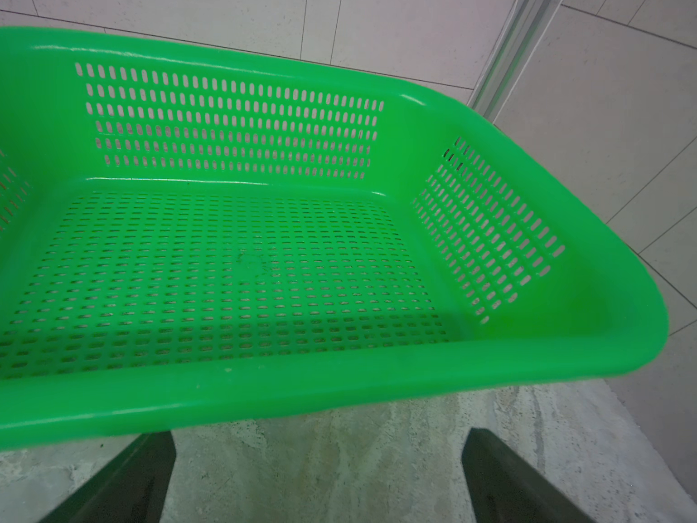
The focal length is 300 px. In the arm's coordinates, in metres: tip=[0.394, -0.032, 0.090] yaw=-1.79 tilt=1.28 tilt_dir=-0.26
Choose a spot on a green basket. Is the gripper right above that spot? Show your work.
Green basket: at (198, 234)
Going straight down, the gripper lands at: (293, 503)
Gap right in the image ≈ -0.089 m
Gap up in the image ≈ 0.162 m
Image right, in the arm's axes = (cos(yaw), sin(yaw)) = (cos(-1.79), sin(-1.79)) = (-0.217, -0.976)
Image up, in the arm's axes = (-sin(yaw), cos(yaw)) = (0.976, -0.217)
Move = gap right × image right + gap up × image up = -0.089 × (-0.217, -0.976) + 0.162 × (0.976, -0.217) = (0.177, 0.052) m
New position = tip + move = (0.394, -0.032) + (0.177, 0.052) = (0.571, 0.020) m
Length of the move = √(0.177² + 0.052²) = 0.184 m
Lined up (within 0.02 m)? 0.184 ≥ 0.02, so no
